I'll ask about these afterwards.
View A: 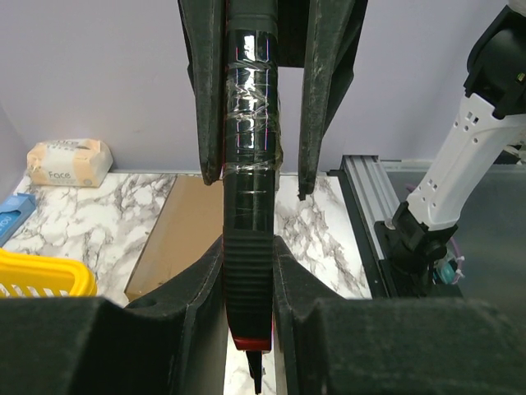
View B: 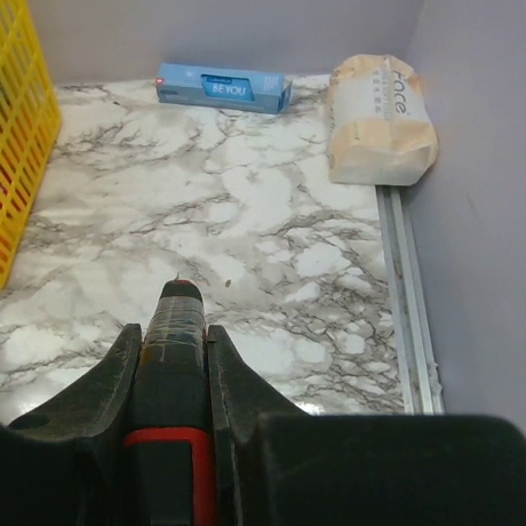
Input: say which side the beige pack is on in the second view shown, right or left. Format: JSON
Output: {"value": "right"}
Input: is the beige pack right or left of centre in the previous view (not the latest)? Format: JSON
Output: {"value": "left"}
